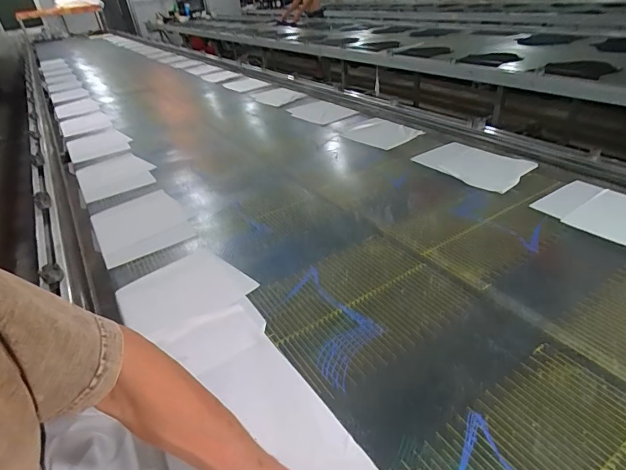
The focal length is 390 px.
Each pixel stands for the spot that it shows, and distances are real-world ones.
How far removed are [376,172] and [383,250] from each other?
1.273 feet

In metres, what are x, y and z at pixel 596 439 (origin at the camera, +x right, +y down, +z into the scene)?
(0.344, 0.248, 0.471)

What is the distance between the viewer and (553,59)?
6.056ft

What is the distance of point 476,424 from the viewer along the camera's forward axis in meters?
0.50

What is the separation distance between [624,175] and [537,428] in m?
0.77

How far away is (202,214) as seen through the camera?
0.99 m

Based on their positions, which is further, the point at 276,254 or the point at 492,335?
the point at 276,254

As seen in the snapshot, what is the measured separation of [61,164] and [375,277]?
1247mm

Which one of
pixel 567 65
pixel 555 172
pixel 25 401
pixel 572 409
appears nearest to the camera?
pixel 25 401

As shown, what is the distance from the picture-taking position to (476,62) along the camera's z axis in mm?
2012

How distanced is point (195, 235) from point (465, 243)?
60.4cm

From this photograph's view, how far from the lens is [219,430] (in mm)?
383

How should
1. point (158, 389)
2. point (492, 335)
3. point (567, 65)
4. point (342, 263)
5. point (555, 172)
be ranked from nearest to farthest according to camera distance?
point (158, 389), point (492, 335), point (342, 263), point (555, 172), point (567, 65)

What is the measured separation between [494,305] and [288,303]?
360 millimetres

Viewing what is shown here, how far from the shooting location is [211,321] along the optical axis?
0.69 m

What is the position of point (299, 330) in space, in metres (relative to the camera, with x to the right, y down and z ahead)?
(-0.022, 0.162, 0.656)

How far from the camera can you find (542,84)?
5.408ft

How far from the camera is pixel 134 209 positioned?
40.95 inches

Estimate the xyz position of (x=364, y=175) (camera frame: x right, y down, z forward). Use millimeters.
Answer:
(151, -173, 1130)

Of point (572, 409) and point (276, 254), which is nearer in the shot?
point (572, 409)

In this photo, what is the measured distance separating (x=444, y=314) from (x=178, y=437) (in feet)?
1.50

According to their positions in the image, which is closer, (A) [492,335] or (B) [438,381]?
(B) [438,381]

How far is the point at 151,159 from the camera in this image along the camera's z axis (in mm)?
1336
